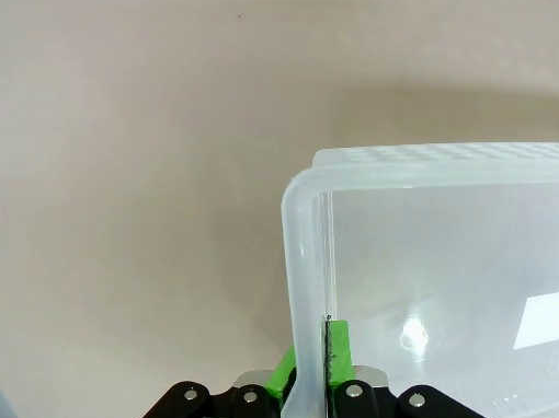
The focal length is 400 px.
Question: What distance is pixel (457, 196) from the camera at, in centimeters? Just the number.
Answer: 17.0

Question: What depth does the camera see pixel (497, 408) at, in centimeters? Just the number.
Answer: 20.7

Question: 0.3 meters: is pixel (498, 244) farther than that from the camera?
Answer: No

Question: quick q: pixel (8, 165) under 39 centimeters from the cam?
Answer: Yes

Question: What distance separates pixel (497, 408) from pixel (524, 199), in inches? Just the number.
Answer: 5.6

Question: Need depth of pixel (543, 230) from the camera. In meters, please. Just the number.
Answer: 0.169

